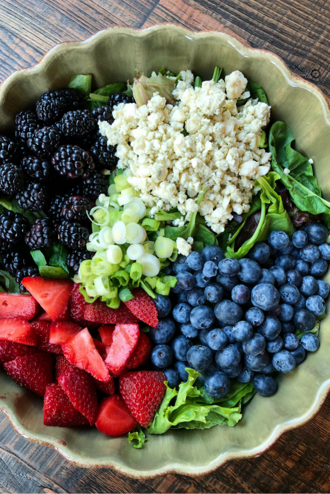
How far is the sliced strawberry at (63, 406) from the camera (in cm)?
53.0
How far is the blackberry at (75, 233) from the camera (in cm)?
53.9
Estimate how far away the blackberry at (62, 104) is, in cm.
54.6
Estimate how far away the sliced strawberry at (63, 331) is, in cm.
54.5
